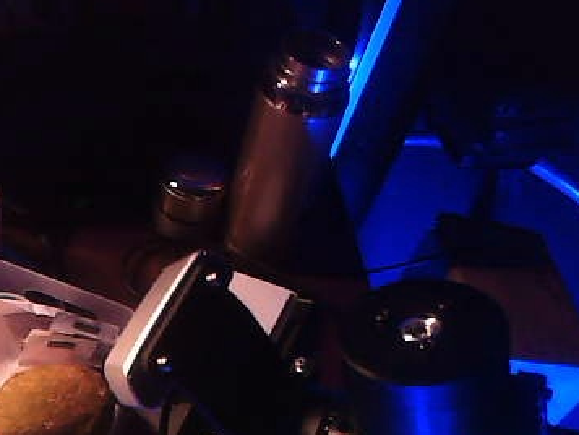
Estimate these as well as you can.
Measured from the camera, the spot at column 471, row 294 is 29.8 centimeters away.
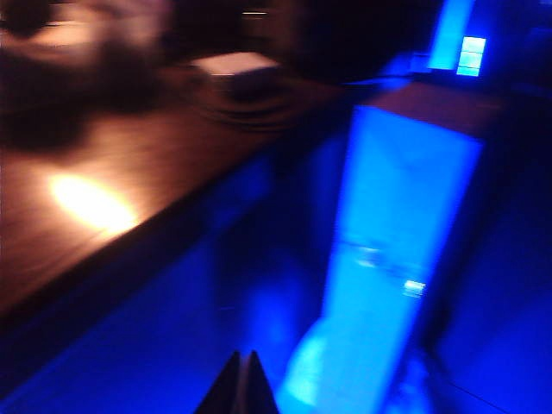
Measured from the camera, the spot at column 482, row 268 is 125.4 centimeters away.
